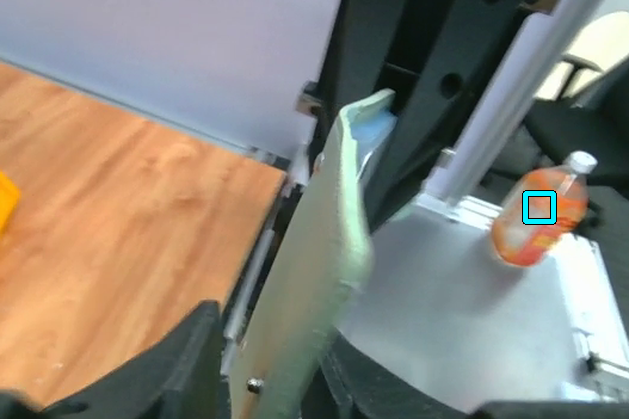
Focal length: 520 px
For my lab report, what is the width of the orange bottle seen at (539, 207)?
about 10.7 cm
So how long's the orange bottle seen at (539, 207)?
about 20.7 cm
